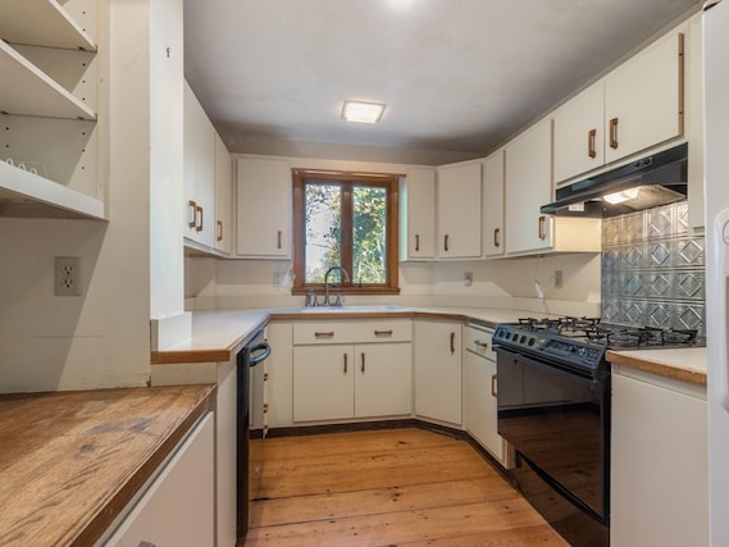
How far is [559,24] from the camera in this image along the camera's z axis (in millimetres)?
1722

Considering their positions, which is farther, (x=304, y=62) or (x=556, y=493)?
(x=304, y=62)

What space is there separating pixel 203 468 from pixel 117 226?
76cm

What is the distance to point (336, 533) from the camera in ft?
5.39

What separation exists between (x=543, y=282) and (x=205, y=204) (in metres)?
2.33

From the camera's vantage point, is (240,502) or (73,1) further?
(240,502)

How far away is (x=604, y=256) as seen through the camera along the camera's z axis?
2129 mm

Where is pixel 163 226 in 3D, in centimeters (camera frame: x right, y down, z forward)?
(-69, -16, 130)

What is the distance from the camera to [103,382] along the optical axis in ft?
3.72

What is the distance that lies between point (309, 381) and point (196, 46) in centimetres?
210

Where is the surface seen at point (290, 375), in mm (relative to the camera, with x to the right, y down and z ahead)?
(-513, 713, 2616)

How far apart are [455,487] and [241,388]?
1289 millimetres

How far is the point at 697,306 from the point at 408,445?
5.82ft

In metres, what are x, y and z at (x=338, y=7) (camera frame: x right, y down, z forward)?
(-0.11, -1.17, 1.64)

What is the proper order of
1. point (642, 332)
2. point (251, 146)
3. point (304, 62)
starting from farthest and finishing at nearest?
point (251, 146), point (304, 62), point (642, 332)

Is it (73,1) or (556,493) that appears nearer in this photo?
(73,1)

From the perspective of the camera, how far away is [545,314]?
2.59 meters

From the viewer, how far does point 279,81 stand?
2.28m

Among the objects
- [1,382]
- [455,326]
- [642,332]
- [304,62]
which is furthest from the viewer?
[455,326]

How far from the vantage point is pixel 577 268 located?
92.7 inches

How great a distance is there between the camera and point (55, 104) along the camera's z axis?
3.41 feet

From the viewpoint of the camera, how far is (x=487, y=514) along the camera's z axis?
1.76 metres

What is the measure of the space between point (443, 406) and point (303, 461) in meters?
1.01
